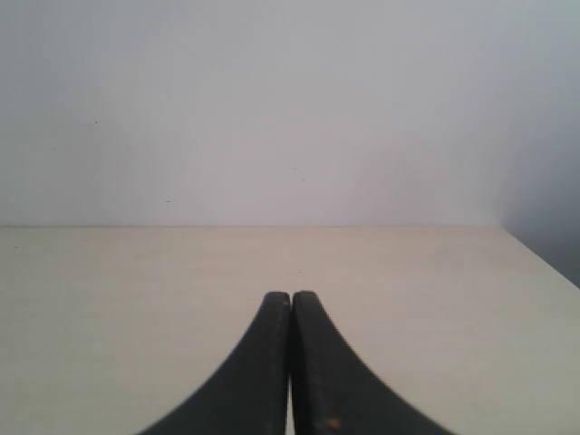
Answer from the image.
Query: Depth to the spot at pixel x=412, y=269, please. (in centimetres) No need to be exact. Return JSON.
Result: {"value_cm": 61}
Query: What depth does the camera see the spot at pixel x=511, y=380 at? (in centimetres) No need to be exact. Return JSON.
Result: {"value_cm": 42}
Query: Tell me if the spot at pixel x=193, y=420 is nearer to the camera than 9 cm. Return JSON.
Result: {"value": true}
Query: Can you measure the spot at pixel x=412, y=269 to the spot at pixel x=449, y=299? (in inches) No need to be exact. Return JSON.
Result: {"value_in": 3}
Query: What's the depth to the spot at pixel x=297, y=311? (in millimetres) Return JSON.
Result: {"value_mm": 103}
